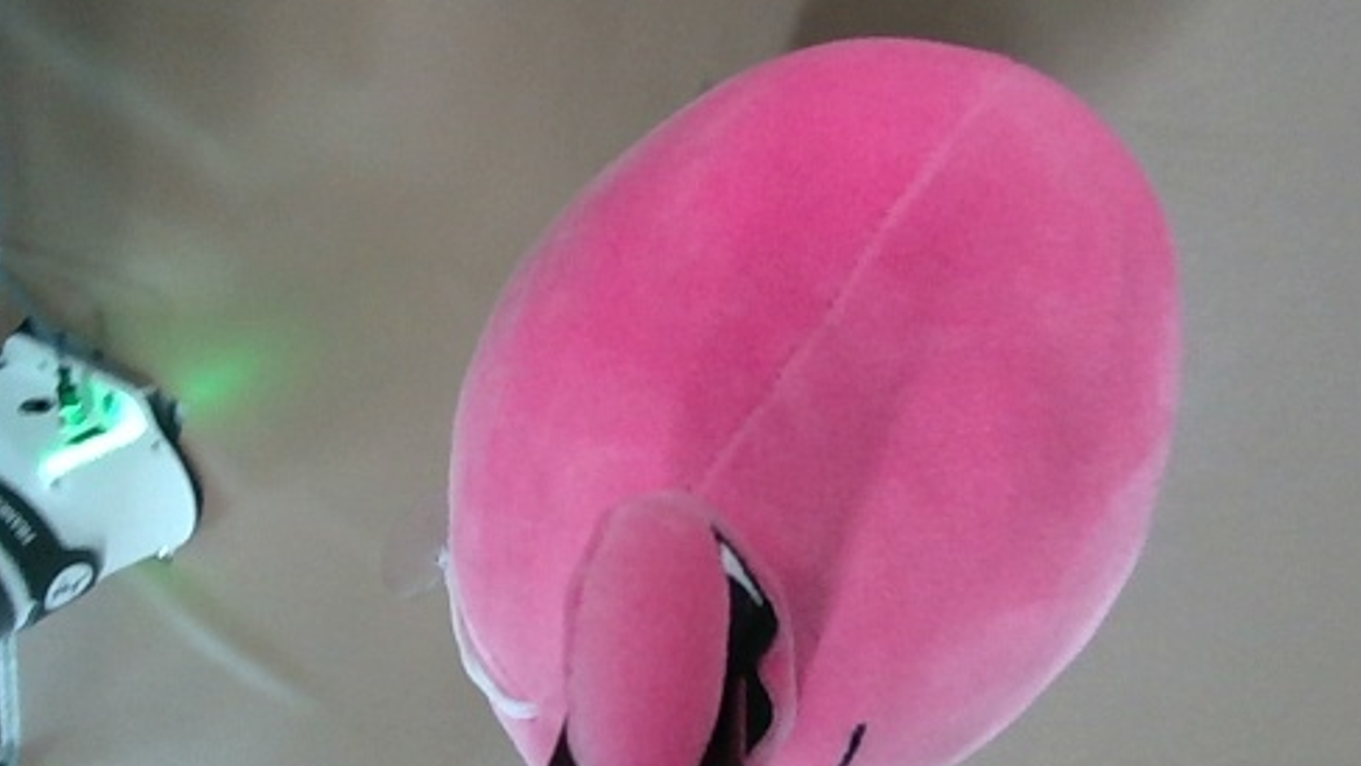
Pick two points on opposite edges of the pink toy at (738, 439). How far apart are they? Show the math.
True span ≈ 11.6 cm
Edges: (557, 223), (989, 740)
Span in the image = sqrt((989 - 557)^2 + (740 - 223)^2) = 674 px
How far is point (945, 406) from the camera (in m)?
0.172
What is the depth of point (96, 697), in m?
1.145
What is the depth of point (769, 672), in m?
0.149
